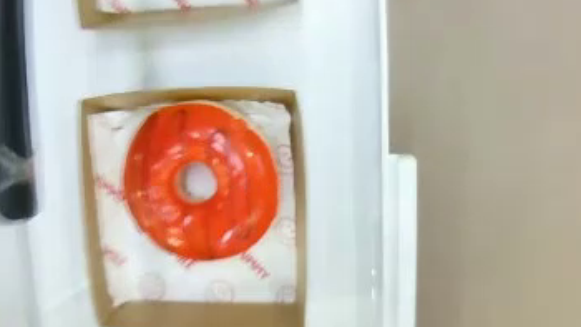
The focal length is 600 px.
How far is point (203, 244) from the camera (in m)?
0.338
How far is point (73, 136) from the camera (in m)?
0.380
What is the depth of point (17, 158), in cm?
17.0
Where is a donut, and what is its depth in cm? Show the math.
Pixel: (185, 138)
Opposite edges: (200, 102), (200, 259)
Apparent span = 259 - 102 = 157 px
Actual span ≈ 8.9 cm
Distance = focal length * actual span / apparent span = 600 * 8.9 / 157 = 34.0 cm
